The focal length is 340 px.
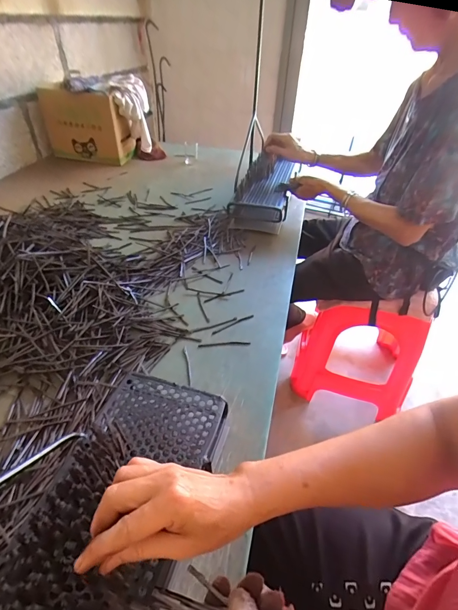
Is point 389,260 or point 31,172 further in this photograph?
point 31,172

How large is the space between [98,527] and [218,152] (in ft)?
4.42

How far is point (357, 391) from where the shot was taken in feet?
3.82

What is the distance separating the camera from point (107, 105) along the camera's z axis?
4.011 ft

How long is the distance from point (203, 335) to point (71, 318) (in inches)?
9.74

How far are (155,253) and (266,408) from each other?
488mm

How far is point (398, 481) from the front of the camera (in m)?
0.32

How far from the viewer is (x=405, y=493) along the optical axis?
0.33 meters

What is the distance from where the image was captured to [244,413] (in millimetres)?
523

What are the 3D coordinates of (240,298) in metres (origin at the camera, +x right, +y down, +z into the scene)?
(0.026, -0.015, 0.740)

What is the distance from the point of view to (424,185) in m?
0.71

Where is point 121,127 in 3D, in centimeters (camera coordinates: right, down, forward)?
(-41.5, -68.3, 130.4)

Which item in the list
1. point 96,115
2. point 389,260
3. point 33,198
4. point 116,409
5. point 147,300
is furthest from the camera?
point 96,115

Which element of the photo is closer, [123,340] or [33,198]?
[123,340]

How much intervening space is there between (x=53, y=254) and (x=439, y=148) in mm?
811

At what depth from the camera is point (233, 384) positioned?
1.875 ft

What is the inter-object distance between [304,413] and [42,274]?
0.95 m

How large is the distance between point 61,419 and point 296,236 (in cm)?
78.4

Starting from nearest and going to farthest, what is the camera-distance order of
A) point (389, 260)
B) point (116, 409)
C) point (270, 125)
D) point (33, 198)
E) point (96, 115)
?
point (116, 409), point (389, 260), point (33, 198), point (96, 115), point (270, 125)

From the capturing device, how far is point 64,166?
53.09 inches

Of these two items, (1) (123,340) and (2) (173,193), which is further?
(2) (173,193)

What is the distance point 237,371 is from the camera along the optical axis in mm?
589

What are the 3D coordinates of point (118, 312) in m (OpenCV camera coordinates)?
(-0.214, 0.015, 0.654)
